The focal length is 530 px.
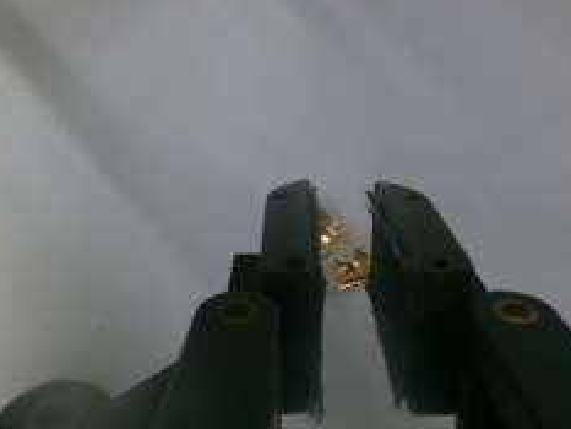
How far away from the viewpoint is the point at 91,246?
150 mm

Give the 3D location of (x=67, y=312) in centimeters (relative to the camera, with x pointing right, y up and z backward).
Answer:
(-6.1, -2.7, -15.0)

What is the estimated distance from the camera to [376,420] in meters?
0.140

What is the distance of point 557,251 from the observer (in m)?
0.136

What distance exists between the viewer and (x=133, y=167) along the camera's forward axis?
14.9cm

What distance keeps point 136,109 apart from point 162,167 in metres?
0.019

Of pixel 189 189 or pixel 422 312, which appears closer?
pixel 422 312

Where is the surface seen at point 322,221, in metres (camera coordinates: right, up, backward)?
(0.010, -0.002, -0.140)

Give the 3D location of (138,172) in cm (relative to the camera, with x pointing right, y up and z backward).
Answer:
(-4.1, 1.2, -14.9)

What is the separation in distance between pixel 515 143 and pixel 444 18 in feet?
0.126

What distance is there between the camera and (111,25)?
0.152 meters

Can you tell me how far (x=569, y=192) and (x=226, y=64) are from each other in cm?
9.7

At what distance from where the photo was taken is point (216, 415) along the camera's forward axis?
54 millimetres

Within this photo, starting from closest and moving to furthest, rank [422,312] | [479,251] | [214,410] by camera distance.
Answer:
[214,410]
[422,312]
[479,251]

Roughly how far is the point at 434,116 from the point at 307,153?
0.116 feet

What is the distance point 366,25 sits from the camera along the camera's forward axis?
0.469 feet

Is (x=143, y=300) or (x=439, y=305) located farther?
(x=143, y=300)

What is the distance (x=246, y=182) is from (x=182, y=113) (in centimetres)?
2.7

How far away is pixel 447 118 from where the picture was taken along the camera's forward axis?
140 millimetres

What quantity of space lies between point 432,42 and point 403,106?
0.75 inches

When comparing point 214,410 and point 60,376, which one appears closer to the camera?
point 214,410

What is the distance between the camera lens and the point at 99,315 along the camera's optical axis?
14.9cm

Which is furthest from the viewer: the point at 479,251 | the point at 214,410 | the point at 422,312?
the point at 479,251
